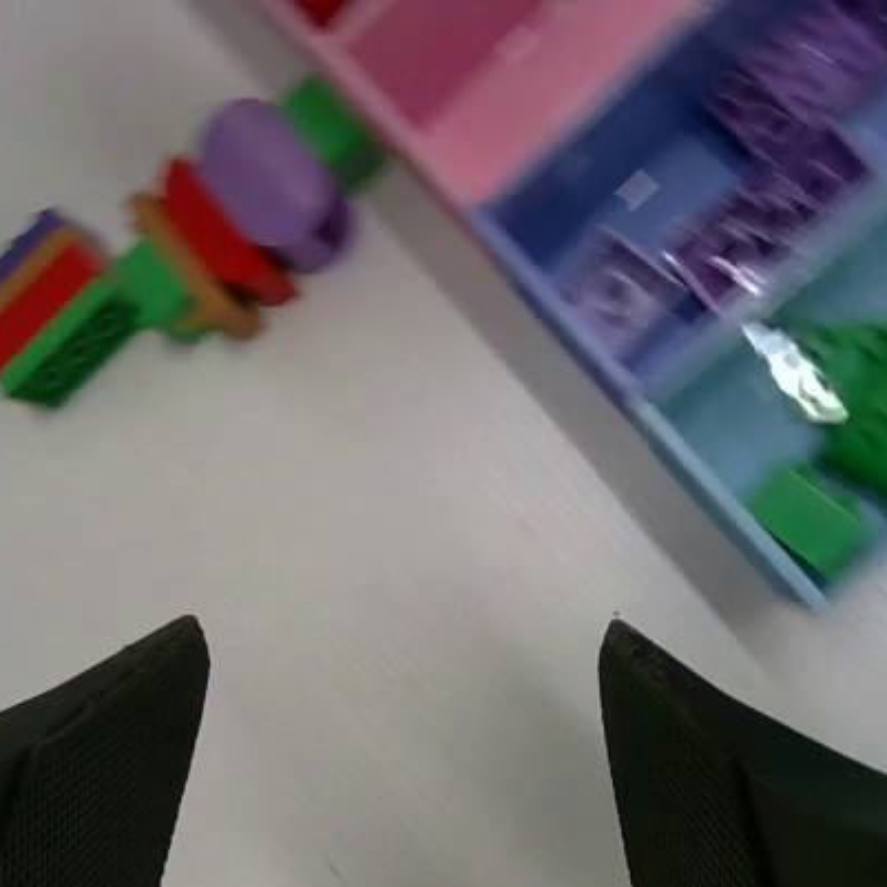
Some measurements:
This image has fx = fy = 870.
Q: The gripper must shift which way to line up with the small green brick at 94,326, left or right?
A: It's left for the small green brick at 94,326.
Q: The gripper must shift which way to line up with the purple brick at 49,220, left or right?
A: It's left for the purple brick at 49,220.
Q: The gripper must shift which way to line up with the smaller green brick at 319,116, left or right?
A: It's left for the smaller green brick at 319,116.
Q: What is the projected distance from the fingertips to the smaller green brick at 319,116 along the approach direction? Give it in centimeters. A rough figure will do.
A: I'd say 24 cm.
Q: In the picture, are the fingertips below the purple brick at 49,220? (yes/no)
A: Yes.
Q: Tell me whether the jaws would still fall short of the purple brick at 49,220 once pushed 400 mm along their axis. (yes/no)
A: No.
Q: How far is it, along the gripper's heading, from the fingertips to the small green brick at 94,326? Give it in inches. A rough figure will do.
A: Around 8 in forward.
